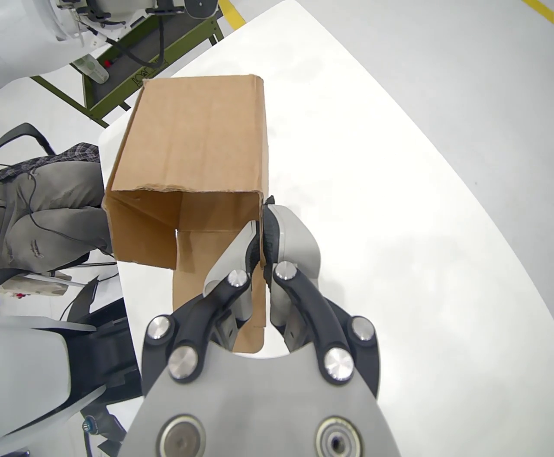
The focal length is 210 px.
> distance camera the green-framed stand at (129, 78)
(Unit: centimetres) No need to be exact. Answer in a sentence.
In camera coordinates, the green-framed stand at (129, 78) has a depth of 77 centimetres.
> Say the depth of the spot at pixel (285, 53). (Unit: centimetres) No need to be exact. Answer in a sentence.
The spot at pixel (285, 53) lies at roughly 41 centimetres from the camera.
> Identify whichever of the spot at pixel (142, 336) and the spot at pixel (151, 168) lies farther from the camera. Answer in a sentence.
Of the spot at pixel (142, 336) and the spot at pixel (151, 168), the one sitting further away is the spot at pixel (142, 336).
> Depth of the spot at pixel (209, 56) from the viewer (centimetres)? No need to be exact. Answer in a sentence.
The distance between the lens and the spot at pixel (209, 56) is 47 centimetres.
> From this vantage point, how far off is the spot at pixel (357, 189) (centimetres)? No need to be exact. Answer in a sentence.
The camera sees the spot at pixel (357, 189) at a depth of 31 centimetres.
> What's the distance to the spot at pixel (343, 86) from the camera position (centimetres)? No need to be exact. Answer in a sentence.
The z-distance from the camera to the spot at pixel (343, 86) is 35 centimetres.
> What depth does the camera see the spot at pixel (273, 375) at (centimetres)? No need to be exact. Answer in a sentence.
The range from the camera to the spot at pixel (273, 375) is 6 centimetres.
